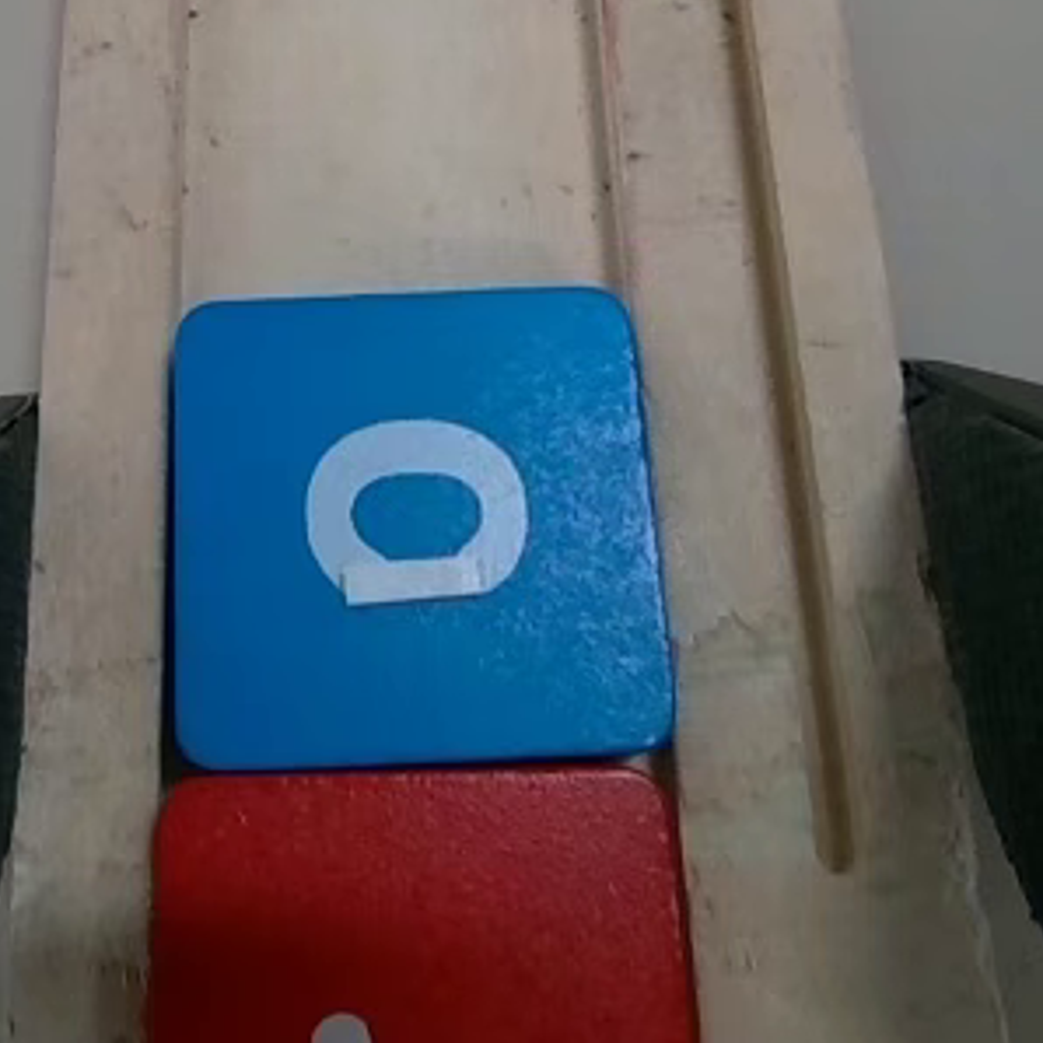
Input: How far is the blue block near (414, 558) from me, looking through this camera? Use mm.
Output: Approximately 87 mm
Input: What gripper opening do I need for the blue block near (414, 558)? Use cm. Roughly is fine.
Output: Approximately 3 cm
